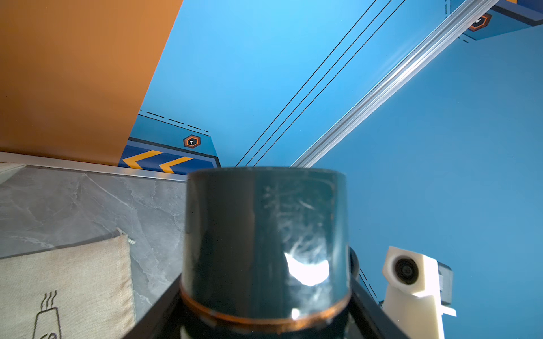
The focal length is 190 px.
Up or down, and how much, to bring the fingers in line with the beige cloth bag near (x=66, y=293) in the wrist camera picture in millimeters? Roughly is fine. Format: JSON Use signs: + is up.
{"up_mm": -198}
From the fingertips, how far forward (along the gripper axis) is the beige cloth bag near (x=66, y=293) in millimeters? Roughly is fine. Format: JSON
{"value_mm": 110}
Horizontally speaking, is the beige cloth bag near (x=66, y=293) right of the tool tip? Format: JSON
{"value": false}
